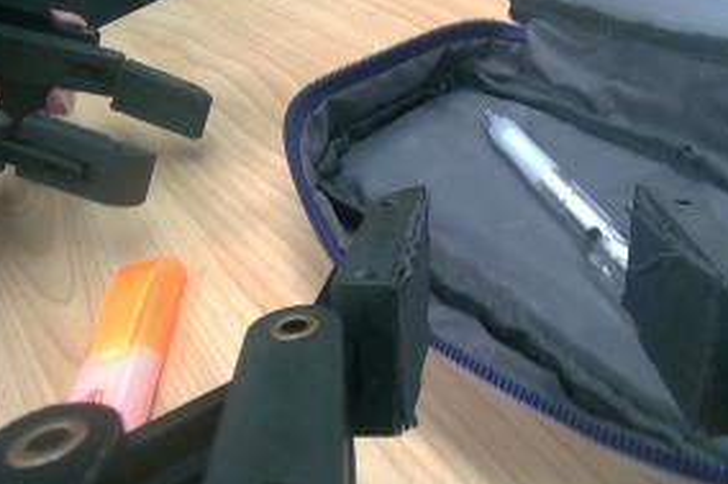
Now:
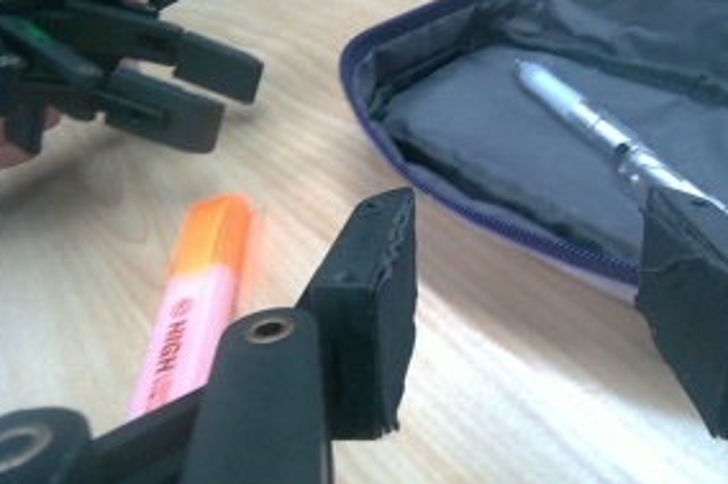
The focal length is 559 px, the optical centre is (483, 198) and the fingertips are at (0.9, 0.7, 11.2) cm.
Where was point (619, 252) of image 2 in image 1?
[582, 368]
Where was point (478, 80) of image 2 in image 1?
[443, 132]
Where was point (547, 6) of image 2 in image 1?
[524, 48]
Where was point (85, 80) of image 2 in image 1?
out of view
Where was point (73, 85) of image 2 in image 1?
out of view
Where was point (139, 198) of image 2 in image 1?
[71, 245]
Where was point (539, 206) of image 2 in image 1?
[497, 300]
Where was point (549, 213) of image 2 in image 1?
[508, 312]
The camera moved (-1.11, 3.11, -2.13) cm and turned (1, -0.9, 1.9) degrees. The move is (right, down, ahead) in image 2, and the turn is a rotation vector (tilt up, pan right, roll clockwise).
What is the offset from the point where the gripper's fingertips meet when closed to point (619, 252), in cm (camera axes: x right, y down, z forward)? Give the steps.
Same point in image 1: (582, 368)
Lens distortion: small
Corrected for the turn = (582, 368) rotated by (-1, 0.9, -1.9) degrees = (597, 376)
Disparity in y = 376 - 252 = 124 px
Pixels from centre = 376 - 198 = 178 px
Depth = (focal length * move down - pixels from centre * move ahead) / disparity = (559 * 3.11 - 178 * (-2.13)) / 124 = (1738.49 - (-379.14)) / 124 = 2117.63 / 124 = 17.1 cm
Right of the camera = (x - centre x) * depth / focal length = (619 - 483) * 17.1 / 559 = 4.2 cm
Down from the camera = (y - centre y) * depth / focal length = (252 - 198) * 17.1 / 559 = 1.7 cm
From the fingertips = (right, down, depth) - fingertips = (4.2, 1.7, 17.1) - (0.9, 0.7, 11.2) = (3.3, 1.0, 5.9) cm
If I closed now, would that point be between the fingertips? no
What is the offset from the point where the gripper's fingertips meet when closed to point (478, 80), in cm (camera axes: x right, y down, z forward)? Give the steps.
Same point in image 1: (443, 132)
Lens distortion: small
Corrected for the turn = (443, 132) rotated by (-1, 0.9, -1.9) degrees = (450, 143)
Disparity in y = 143 - 80 = 63 px
Pixels from centre = 143 - 198 = -55 px
Depth = (focal length * move down - pixels from centre * move ahead) / disparity = (559 * 3.11 - (-55) * (-2.13)) / 63 = (1738.49 - 117.15) / 63 = 1621.34 / 63 = 25.7 cm
Right of the camera = (x - centre x) * depth / focal length = (478 - 483) * 25.7 / 559 = -0.2 cm
Down from the camera = (y - centre y) * depth / focal length = (80 - 198) * 25.7 / 559 = -5.4 cm
From the fingertips = (right, down, depth) - fingertips = (-0.2, -5.4, 25.7) - (0.9, 0.7, 11.2) = (-1.1, -6.1, 14.5) cm
If I closed now, would that point be between the fingertips? no
